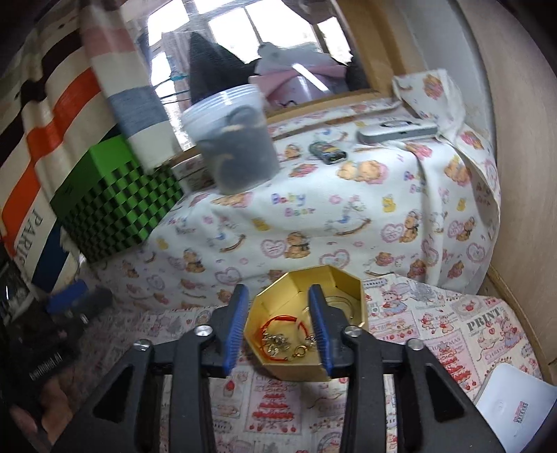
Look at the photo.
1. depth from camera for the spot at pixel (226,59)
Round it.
Roughly 0.47 m from the viewpoint.
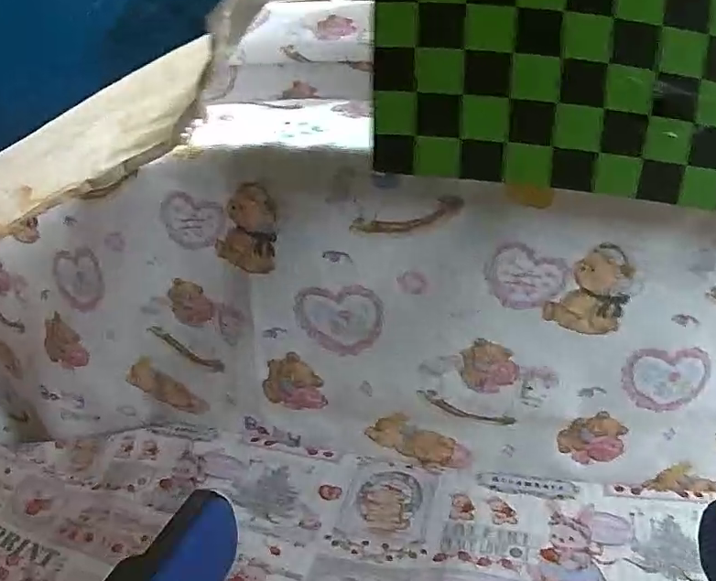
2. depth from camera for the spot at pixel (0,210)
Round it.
Roughly 0.21 m from the viewpoint.
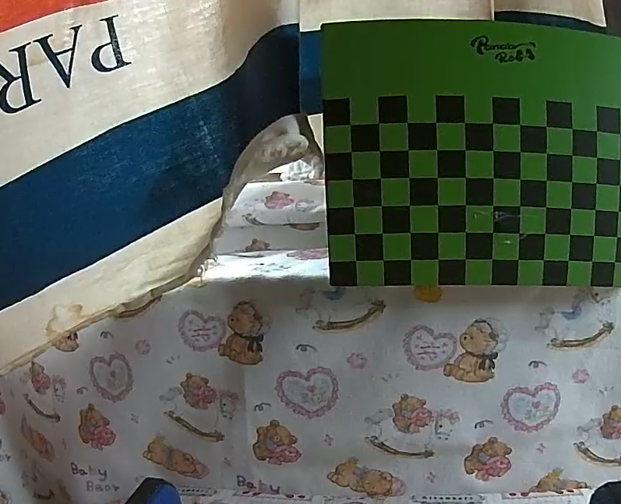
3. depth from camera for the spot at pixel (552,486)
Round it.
Roughly 0.25 m from the viewpoint.
